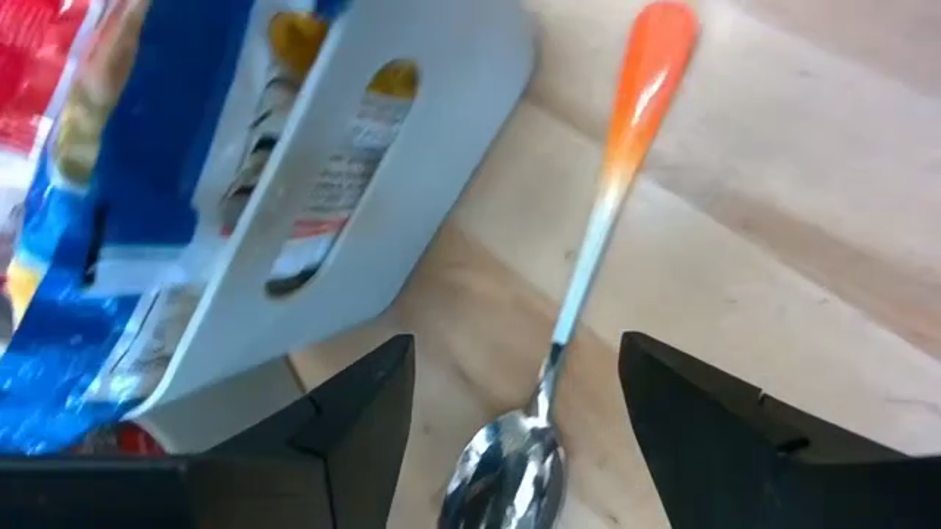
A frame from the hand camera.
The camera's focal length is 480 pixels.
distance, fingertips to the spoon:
2.1 inches
